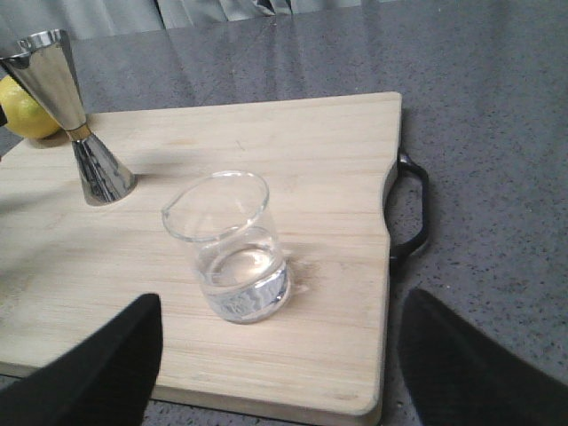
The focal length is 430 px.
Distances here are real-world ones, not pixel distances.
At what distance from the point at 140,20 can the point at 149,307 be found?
0.766 m

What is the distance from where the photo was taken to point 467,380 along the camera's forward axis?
0.081 m

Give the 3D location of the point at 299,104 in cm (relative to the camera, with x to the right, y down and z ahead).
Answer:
(1.1, -8.9, 38.8)

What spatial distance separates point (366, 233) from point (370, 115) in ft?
0.452

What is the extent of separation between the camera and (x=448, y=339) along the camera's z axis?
0.290 feet

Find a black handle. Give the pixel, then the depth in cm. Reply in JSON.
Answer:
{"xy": [414, 214], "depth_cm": 27.6}

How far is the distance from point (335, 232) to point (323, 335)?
0.221 feet

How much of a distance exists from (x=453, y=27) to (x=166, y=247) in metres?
0.427

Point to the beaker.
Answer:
(228, 253)

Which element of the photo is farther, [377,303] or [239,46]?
[239,46]

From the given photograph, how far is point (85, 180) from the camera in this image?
1.042 feet

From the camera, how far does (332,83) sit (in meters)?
0.453

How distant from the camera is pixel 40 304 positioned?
25.4cm

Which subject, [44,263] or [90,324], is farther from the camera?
[44,263]

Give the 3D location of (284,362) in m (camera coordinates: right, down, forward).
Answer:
(-0.001, 0.070, 0.192)

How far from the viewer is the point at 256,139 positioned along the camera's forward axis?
0.354m

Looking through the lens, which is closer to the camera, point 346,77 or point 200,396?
point 200,396

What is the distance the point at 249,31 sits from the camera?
0.650 meters

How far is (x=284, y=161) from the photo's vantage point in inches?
12.60
